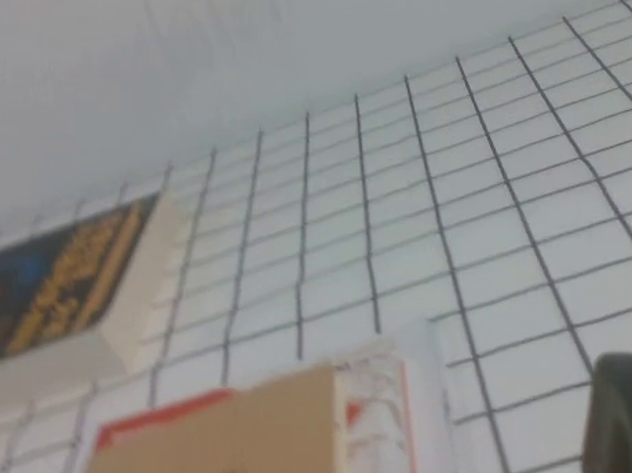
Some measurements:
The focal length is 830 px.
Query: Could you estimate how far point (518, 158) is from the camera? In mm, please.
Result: 528 mm
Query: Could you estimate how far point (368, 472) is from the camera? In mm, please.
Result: 351 mm
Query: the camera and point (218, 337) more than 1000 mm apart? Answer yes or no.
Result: No
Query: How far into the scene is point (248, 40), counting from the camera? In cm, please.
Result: 70.9 cm
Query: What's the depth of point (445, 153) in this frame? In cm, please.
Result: 57.6 cm
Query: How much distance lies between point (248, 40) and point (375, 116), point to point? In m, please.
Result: 0.128 m
